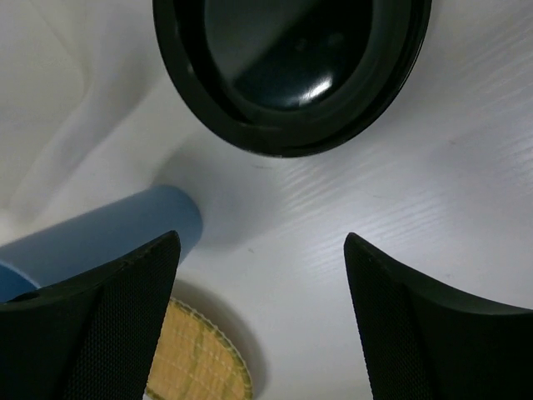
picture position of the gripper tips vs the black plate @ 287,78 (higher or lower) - lower
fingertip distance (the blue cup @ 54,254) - 10.5 centimeters
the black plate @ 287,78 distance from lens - 18.7 centimeters
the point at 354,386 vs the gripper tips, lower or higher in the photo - lower
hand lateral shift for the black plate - 1.3 centimeters right
